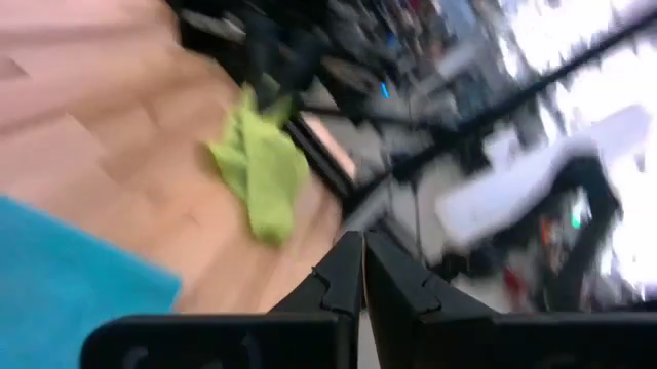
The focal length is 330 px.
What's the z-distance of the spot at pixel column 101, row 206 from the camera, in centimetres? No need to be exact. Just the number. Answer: 27
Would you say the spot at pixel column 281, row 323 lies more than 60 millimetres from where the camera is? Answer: no
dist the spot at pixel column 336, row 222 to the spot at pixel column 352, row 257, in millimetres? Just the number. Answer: 473
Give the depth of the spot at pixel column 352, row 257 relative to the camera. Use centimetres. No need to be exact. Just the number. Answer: 8
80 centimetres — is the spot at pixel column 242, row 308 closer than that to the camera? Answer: yes
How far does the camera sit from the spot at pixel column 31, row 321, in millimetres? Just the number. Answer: 198
